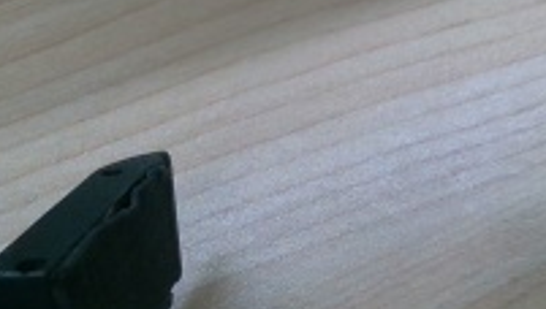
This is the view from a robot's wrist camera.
1. Identify the one closer to the camera: point (91, 283) or point (338, 174). Answer in a sentence.
Point (91, 283) is closer.
2. Point (207, 145) — depth, in meters? Round it. Tell me briefly.
0.13 m, roughly.
3. So how far away from us is point (248, 50) in this picture, in meters? Round it. Answer in a sentence.
It's roughly 0.14 m from the lens.
4. Looking at this photo, what's the depth of point (237, 158), in meters? Round it. Answer in a sentence.
The depth is 0.12 m.
